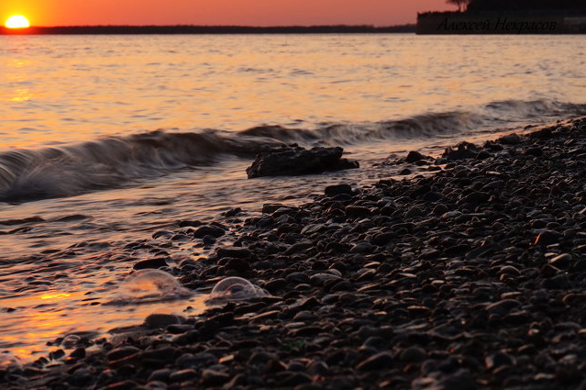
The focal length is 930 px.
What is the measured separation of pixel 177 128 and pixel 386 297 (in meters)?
16.2

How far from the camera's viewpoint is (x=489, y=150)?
16.5m

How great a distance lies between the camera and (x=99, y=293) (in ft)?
26.1

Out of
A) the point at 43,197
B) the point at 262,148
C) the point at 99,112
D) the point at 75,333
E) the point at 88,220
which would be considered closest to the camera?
the point at 75,333

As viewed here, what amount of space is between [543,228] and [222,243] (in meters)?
3.25

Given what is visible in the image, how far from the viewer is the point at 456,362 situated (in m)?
4.92

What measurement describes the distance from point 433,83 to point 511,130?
1733 centimetres

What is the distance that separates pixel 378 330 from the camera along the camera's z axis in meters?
5.63

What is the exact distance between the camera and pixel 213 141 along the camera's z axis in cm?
2010

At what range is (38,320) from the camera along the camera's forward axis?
711cm

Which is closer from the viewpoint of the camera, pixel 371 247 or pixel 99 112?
pixel 371 247

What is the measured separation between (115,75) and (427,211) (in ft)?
125

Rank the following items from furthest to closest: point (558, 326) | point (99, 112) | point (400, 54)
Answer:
point (400, 54) → point (99, 112) → point (558, 326)

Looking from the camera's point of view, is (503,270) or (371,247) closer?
(503,270)

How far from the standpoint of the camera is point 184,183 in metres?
15.9

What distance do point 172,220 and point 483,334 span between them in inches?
271

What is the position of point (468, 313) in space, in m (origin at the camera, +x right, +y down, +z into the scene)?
(1.09, 0.74, 5.90)

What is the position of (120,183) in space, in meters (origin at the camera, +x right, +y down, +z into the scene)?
(-3.03, -0.19, 16.12)

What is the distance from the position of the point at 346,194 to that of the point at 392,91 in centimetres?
2359

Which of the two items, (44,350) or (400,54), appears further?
(400,54)

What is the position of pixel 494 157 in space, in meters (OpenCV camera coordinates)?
(3.30, -0.62, 15.44)

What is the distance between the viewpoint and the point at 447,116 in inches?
1011

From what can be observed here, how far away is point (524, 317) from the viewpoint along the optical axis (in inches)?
224
